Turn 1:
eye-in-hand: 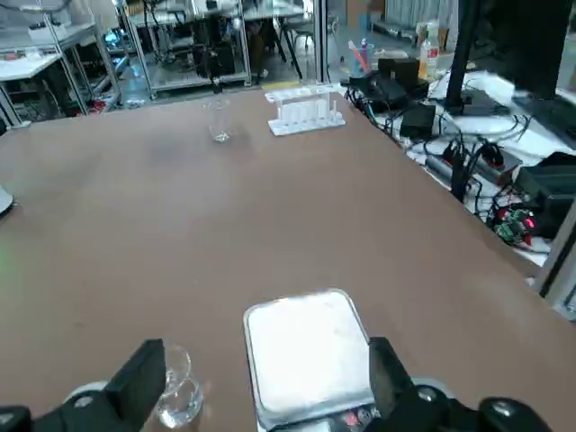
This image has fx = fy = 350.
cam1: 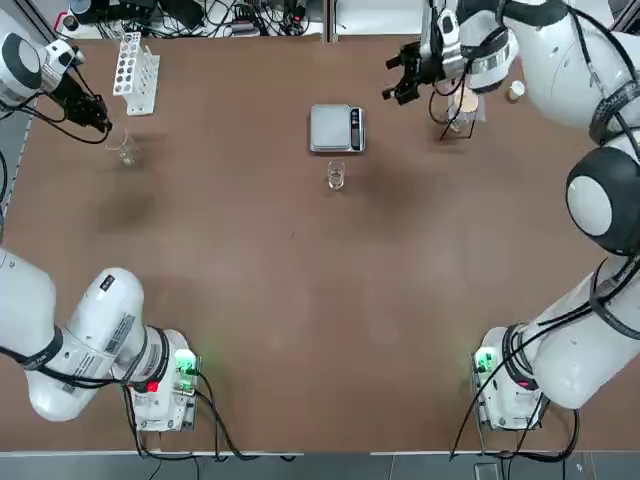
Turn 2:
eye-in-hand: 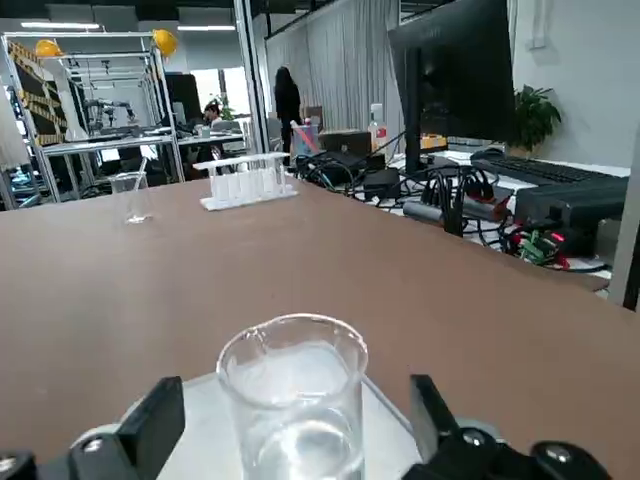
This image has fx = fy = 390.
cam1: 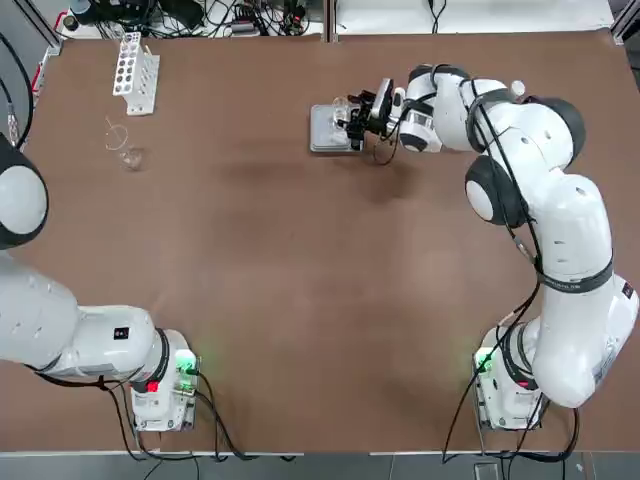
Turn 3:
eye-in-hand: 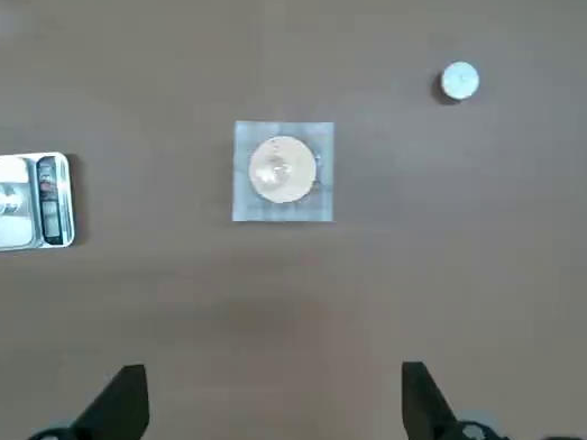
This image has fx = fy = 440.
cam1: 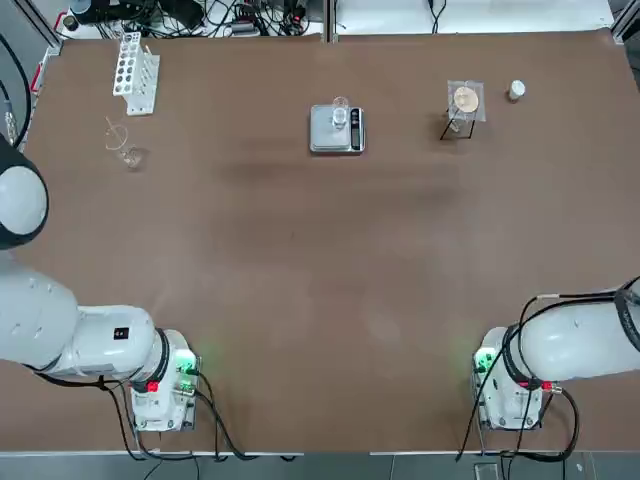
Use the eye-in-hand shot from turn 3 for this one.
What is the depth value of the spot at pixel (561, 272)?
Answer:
~25.6 in
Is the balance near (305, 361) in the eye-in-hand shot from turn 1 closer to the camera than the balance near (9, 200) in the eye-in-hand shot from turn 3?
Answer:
yes
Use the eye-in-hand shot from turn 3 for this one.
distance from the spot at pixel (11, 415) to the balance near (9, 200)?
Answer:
~14.4 in
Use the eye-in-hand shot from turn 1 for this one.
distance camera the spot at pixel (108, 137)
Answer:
~42.8 in
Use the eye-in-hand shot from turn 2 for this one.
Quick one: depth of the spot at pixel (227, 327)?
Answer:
~15.1 in
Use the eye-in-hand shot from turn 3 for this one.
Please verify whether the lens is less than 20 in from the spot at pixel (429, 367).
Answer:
no
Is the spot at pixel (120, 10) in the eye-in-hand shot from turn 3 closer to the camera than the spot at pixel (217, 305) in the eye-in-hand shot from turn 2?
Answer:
no
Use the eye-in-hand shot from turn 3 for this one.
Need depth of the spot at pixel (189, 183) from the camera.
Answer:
~27.0 in
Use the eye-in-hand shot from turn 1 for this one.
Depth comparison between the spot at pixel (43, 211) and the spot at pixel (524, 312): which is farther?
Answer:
the spot at pixel (43, 211)
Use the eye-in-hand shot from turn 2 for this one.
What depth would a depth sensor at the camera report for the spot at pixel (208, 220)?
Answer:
~30.8 in
